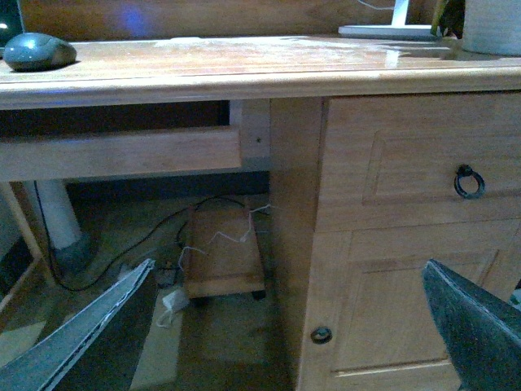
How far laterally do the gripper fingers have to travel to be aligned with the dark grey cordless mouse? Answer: For the dark grey cordless mouse: 10.8 inches left.
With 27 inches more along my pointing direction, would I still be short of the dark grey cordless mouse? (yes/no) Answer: no
